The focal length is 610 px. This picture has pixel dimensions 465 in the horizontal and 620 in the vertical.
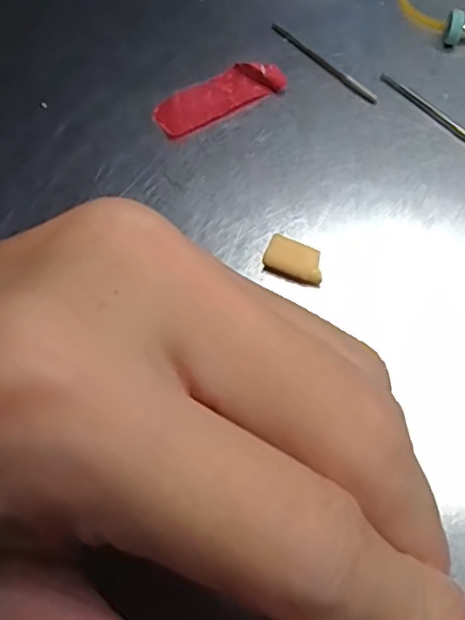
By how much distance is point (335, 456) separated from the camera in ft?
0.283

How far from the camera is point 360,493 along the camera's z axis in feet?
0.288

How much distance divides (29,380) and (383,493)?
5.2 cm

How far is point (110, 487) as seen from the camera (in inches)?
2.66

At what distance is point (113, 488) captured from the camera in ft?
0.222

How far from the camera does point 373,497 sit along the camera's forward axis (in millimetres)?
88

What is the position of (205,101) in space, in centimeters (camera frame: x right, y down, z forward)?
(-0.8, -6.1, 17.5)

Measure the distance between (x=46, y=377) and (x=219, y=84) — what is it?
5.29 inches

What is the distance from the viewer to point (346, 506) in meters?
0.080

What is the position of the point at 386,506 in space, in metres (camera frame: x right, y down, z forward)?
(0.022, 0.028, 0.089)

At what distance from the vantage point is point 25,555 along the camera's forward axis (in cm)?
8.8

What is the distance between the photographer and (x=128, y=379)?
72mm

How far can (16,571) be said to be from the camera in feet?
0.291

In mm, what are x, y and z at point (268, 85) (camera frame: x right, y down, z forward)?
(11, -66, 174)
